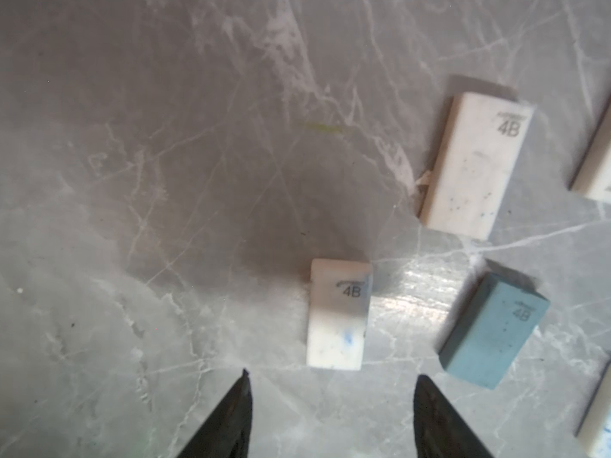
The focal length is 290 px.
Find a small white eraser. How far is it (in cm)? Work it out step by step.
Location: (339, 314)
Edge pixels: (335, 369), (342, 260)
Apparent size = √((342 − 335)² + (369 − 260)²) = 109 px
Real size ≈ 4.5 cm
Distance = focal length × real size ÷ apparent size = 290 × 4.5 ÷ 109 = 12.0 cm
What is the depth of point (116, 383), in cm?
14.2
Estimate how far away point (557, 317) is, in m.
0.126
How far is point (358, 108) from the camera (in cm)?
10.4
